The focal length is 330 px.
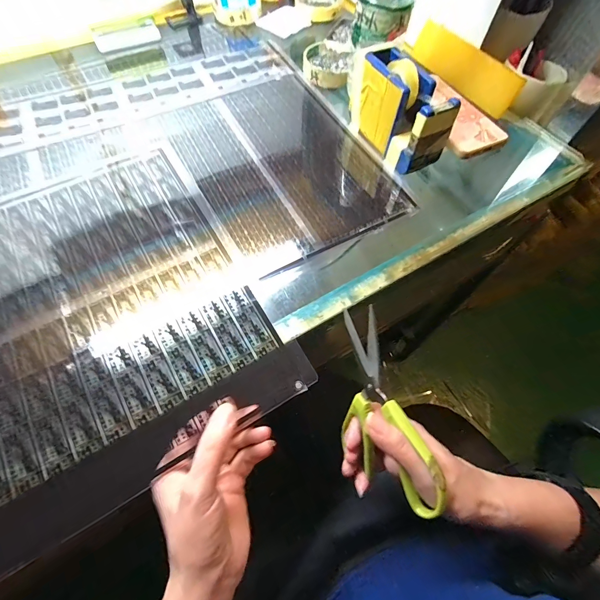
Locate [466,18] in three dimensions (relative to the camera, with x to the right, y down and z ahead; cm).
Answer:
(23.1, -39.2, 45.4)

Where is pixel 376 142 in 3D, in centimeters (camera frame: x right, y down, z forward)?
(9.5, -19.5, 40.4)

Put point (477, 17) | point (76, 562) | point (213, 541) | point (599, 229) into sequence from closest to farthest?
1. point (213, 541)
2. point (76, 562)
3. point (477, 17)
4. point (599, 229)

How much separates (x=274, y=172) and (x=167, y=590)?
1.268ft

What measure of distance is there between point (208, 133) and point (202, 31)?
0.30m

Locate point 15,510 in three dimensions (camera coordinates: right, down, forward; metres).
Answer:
(-0.200, 0.148, 0.229)

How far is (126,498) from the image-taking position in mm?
245

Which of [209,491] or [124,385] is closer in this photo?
[209,491]

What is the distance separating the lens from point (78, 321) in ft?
0.94

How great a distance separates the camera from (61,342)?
0.28 meters

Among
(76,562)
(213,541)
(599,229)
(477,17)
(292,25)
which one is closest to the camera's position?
(213,541)

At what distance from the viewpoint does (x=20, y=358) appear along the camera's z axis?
0.882ft

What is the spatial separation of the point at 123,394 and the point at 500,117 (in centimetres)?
57.4

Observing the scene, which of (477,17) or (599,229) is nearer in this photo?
(477,17)

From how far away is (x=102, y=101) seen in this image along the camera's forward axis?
0.45 metres

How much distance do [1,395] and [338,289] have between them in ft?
0.96

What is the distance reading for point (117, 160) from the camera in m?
0.39

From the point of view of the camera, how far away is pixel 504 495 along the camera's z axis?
24.8 cm

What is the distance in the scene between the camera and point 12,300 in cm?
47.5

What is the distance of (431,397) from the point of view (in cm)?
103.7

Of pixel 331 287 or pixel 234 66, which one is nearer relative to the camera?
pixel 331 287

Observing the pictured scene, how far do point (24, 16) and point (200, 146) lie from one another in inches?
15.58

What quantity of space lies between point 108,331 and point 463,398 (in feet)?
3.52
